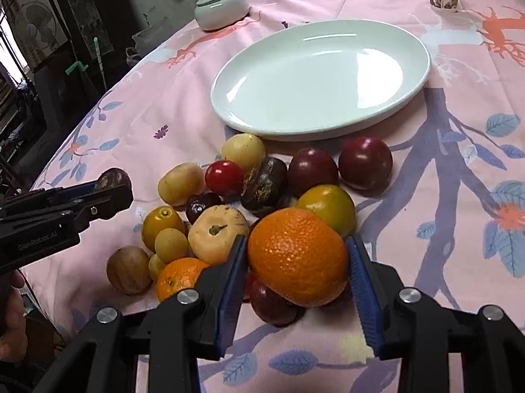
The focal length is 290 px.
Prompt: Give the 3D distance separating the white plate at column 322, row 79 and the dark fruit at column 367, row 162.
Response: 0.171 m

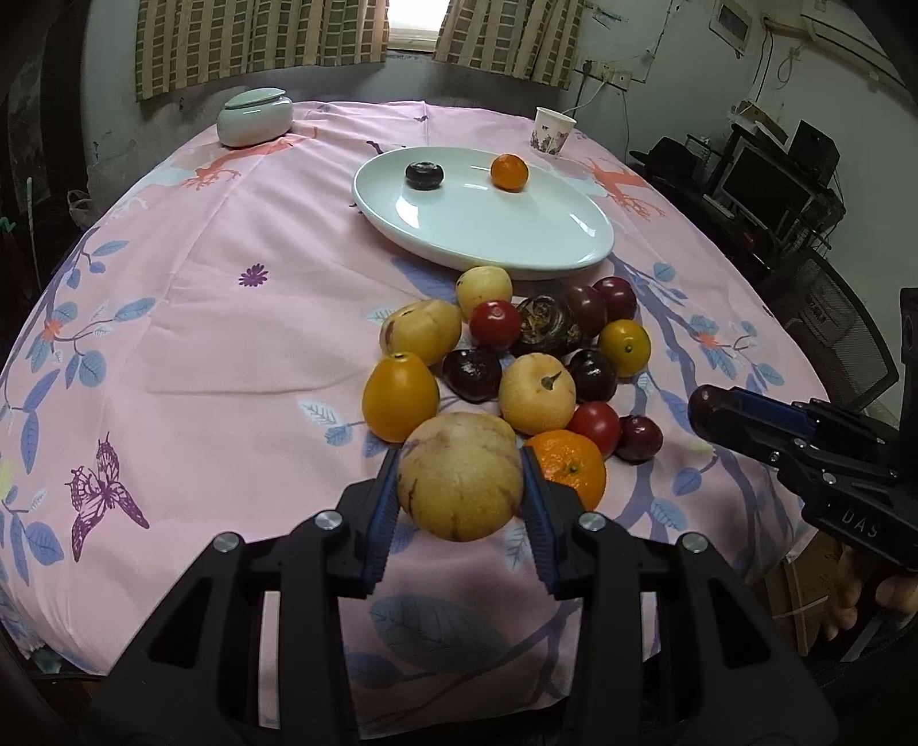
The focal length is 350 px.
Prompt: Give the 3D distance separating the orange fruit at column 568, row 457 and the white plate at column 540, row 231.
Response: 0.258 m

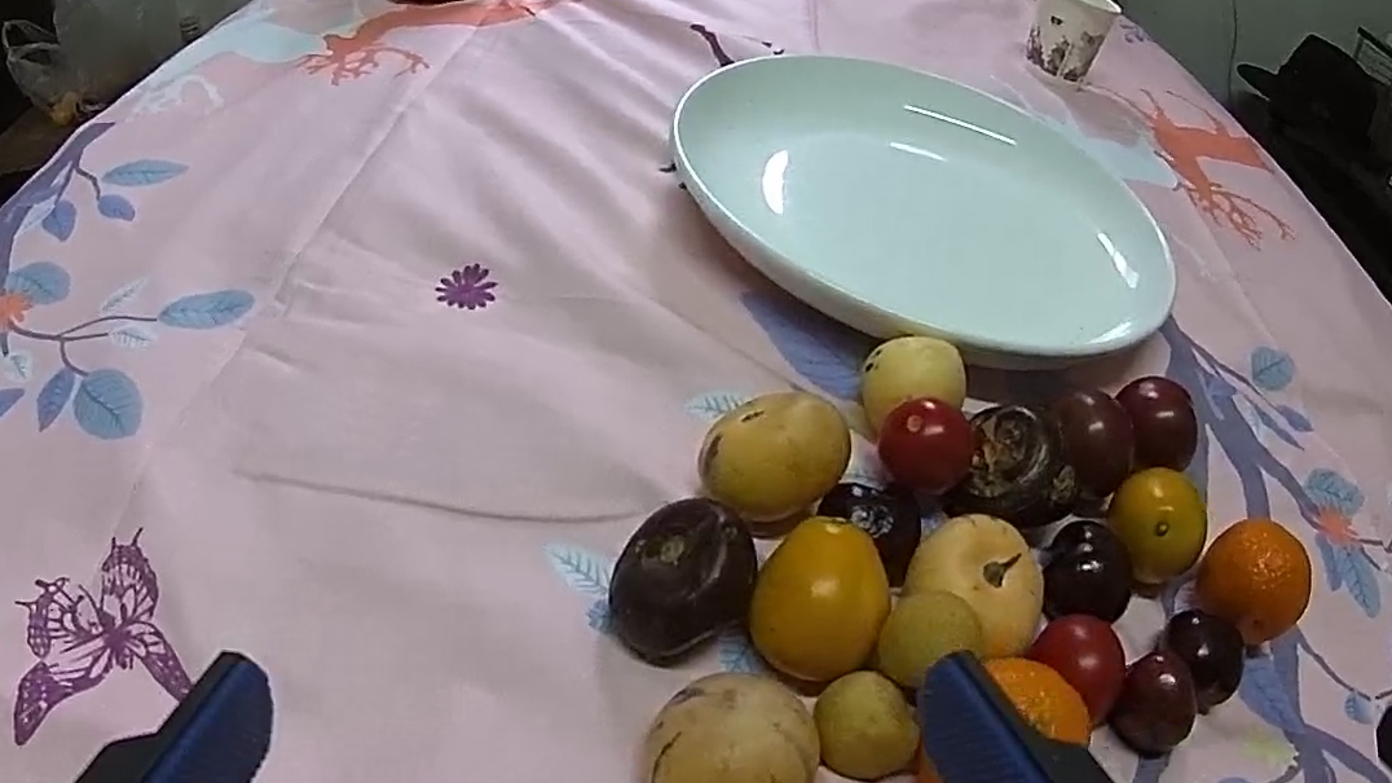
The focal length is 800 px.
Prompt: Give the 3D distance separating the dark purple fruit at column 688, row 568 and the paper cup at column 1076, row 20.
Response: 0.560 m

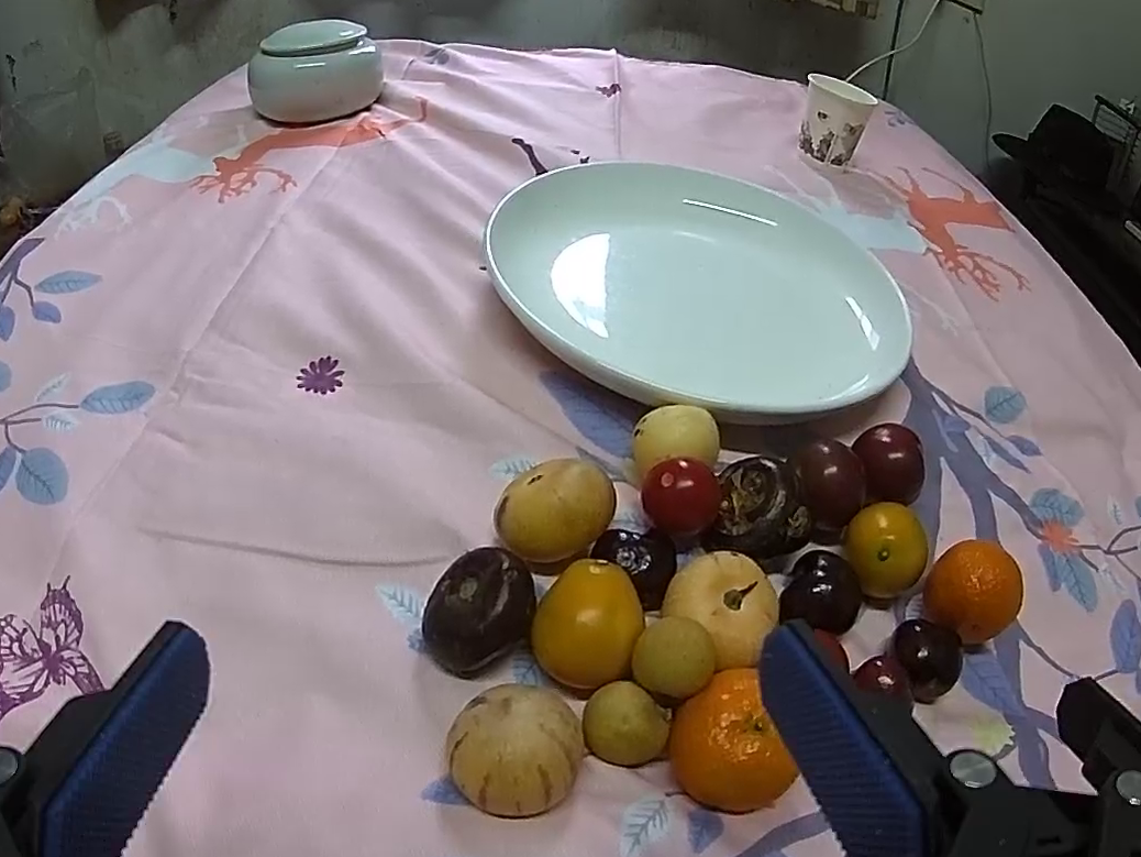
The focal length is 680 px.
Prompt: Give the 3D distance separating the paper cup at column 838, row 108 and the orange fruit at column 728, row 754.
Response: 0.572 m

